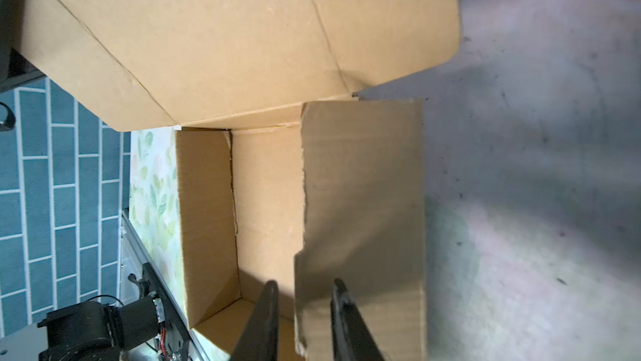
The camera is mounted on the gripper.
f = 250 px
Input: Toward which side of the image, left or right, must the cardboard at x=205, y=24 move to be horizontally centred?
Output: right
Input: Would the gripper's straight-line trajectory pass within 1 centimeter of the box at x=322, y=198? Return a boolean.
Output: False
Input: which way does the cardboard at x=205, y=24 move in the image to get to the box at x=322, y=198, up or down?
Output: down
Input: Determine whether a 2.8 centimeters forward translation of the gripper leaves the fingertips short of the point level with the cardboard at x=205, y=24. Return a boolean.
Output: True
